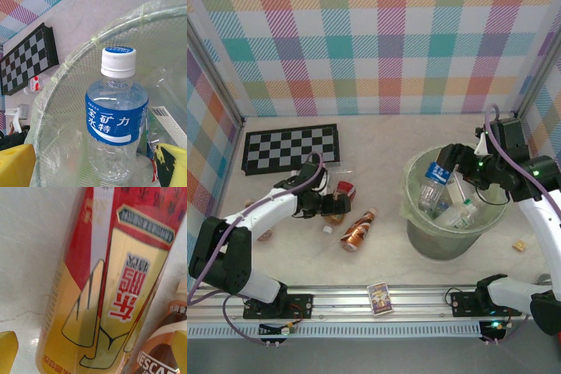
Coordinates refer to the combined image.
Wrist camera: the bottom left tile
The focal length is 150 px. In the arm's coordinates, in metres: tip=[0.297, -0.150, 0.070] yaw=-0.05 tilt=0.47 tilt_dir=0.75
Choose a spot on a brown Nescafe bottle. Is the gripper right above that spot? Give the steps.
Brown Nescafe bottle: pixel (162, 339)
Going straight down, the gripper lands at: (94, 339)
Gap right in the picture ≈ 0.077 m
Gap up in the picture ≈ -0.026 m
Picture right, in the arm's axes = (cos(yaw), sin(yaw)) = (cos(-0.05), sin(-0.05)) = (0.999, -0.050)
Picture up, in the arm's axes = (-sin(yaw), cos(yaw)) = (0.050, 0.999)
Move = gap right × picture right + gap up × picture up = 0.077 × (0.999, -0.050) + (-0.026) × (0.050, 0.999) = (0.076, -0.030) m
New position = tip + move = (0.297, -0.150) + (0.076, -0.030) = (0.373, -0.180) m
Length of the move = √(0.076² + (-0.030)²) = 0.082 m
Lined up (within 0.02 m)? 0.082 ≥ 0.02, so no
